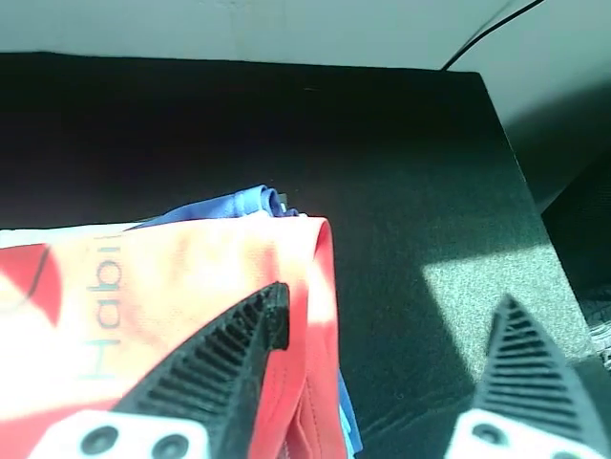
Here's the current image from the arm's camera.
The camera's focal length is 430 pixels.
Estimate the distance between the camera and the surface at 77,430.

7.3cm

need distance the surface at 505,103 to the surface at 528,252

19.1cm

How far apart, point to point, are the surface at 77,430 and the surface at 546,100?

51.9cm

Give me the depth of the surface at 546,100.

46.5cm

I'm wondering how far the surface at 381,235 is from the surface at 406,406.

11.5cm

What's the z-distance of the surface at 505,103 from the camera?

46.0cm

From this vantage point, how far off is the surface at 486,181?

36.0cm

